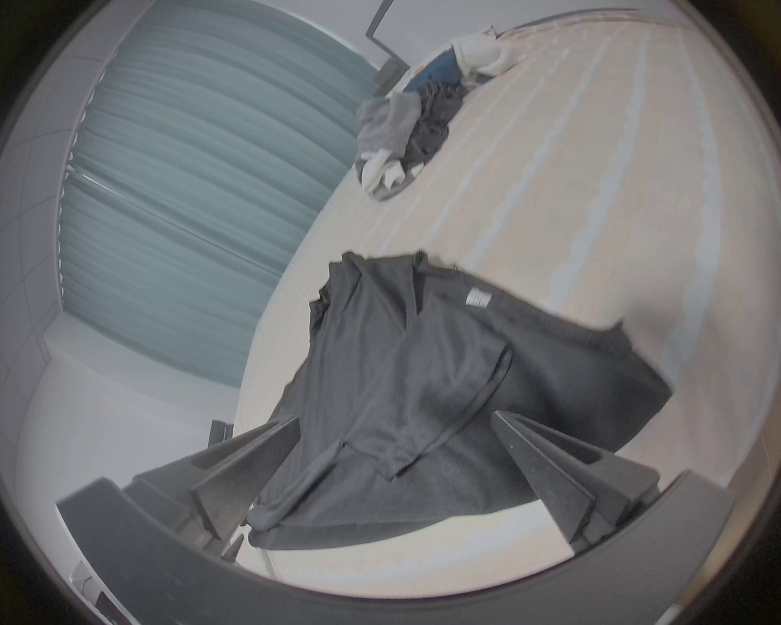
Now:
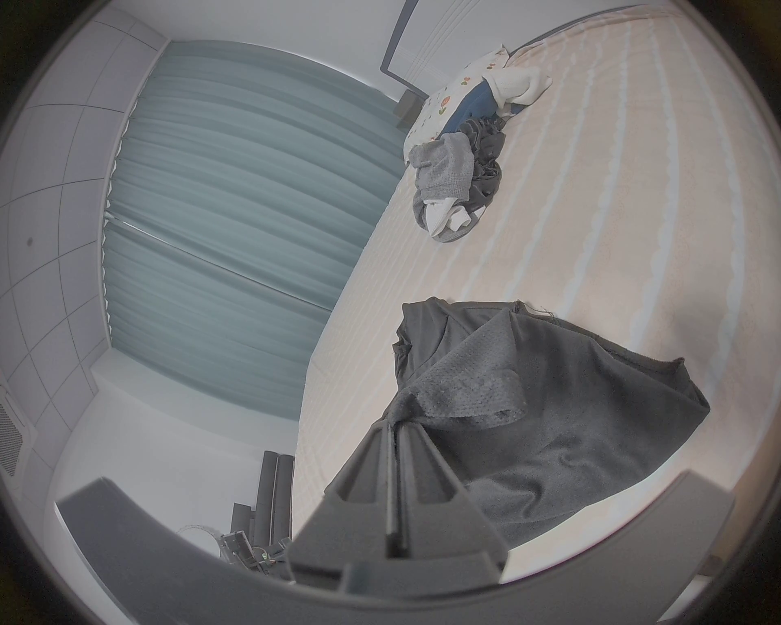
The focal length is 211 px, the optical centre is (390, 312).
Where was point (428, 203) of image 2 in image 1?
[366, 158]
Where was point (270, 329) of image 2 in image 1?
[219, 293]
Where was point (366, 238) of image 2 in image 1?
[323, 202]
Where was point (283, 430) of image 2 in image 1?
[229, 398]
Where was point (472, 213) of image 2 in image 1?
[409, 170]
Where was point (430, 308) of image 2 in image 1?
[345, 263]
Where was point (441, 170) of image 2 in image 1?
[380, 123]
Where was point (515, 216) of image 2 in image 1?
[447, 172]
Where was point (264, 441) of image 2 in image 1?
[211, 409]
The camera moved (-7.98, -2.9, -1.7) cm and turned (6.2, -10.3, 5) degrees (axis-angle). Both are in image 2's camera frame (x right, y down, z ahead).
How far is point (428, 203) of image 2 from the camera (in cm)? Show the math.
Same point in image 1: (366, 158)
Lens distortion: too large to triangulate
Estimated depth ≈ 38.2 cm
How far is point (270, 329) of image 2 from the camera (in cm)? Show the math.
Same point in image 1: (219, 293)
Lens distortion: too large to triangulate
Estimated depth ≈ 177.1 cm
